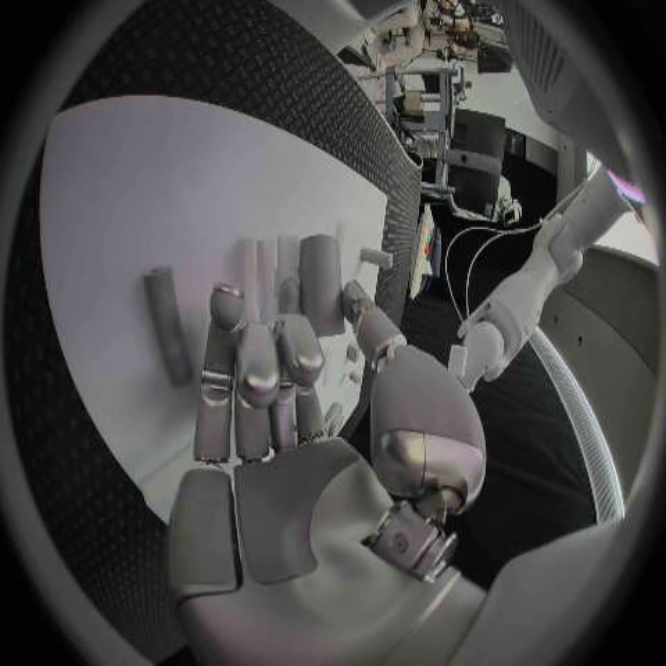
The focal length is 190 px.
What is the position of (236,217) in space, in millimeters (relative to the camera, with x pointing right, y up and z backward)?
(-58, 59, -102)

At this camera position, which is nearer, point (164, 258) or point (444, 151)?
point (164, 258)

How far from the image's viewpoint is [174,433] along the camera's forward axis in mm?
96

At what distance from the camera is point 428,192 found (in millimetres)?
958

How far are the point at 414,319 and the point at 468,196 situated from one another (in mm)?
850

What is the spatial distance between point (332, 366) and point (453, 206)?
1102mm

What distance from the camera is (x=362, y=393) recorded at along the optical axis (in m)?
0.492

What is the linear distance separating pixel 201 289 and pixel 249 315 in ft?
0.120

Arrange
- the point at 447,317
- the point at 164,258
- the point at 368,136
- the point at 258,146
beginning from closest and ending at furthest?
the point at 164,258
the point at 258,146
the point at 368,136
the point at 447,317

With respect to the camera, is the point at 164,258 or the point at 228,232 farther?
the point at 228,232

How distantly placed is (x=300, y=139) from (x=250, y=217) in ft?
0.232

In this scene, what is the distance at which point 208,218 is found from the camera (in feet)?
0.286

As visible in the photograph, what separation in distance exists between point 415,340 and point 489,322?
1.100 m

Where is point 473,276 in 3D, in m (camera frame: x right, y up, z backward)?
(1.411, 0.429, -1.450)

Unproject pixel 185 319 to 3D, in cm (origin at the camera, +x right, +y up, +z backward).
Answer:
(-8.5, 0.6, -9.1)

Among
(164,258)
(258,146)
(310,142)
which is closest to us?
(164,258)

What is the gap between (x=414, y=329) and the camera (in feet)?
4.521

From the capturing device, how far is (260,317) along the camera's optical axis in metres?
0.132

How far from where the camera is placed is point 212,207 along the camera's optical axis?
0.286 feet

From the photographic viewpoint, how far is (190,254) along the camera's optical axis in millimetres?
85

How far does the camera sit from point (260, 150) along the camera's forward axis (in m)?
0.098

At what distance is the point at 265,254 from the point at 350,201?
13.5 centimetres

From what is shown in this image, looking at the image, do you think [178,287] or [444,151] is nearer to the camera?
[178,287]
